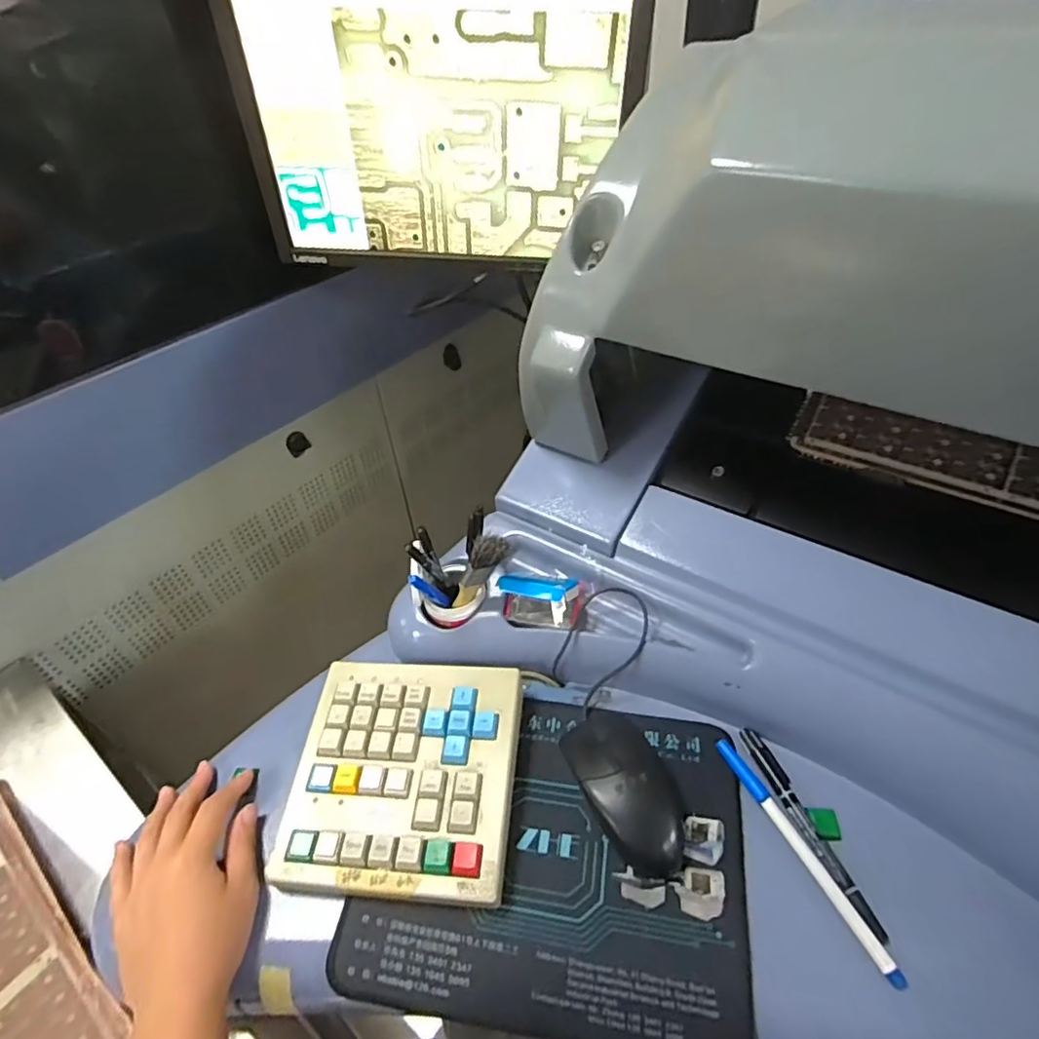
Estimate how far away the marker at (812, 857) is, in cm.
39.3
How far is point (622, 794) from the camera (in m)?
0.400
